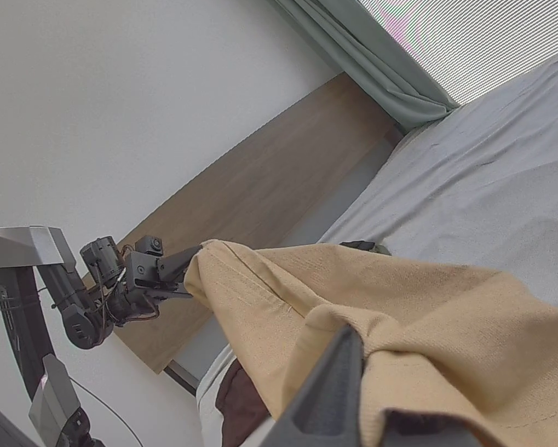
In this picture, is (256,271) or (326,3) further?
(326,3)

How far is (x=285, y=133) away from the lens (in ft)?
3.843

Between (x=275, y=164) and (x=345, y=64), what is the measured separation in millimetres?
590

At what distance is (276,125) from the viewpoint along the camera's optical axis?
1.168 metres

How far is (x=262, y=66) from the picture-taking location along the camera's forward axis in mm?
1236

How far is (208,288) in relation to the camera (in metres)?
0.279

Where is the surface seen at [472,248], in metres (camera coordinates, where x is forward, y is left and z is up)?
(0.366, -0.288, -0.049)

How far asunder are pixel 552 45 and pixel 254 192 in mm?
1293

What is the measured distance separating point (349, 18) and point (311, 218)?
0.900m

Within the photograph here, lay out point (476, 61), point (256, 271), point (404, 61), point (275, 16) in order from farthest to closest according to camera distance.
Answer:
point (275, 16) → point (404, 61) → point (476, 61) → point (256, 271)

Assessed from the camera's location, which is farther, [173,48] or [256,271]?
[173,48]

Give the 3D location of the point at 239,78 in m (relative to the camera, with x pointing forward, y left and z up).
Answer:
(1.199, 0.204, 0.632)

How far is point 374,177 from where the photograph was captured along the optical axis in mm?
1136

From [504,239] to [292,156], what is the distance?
36.74 inches

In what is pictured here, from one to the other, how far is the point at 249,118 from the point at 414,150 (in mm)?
709

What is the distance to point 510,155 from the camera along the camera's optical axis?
1.410ft

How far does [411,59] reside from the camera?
997 millimetres

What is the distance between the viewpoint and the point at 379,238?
0.664m

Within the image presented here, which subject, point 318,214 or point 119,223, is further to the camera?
point 318,214

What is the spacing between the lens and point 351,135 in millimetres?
1247

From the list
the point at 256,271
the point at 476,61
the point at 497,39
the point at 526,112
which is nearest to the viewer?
the point at 256,271

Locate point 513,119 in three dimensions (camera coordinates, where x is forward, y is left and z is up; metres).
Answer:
(0.513, -0.577, 0.250)

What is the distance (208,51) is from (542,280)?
4.646ft
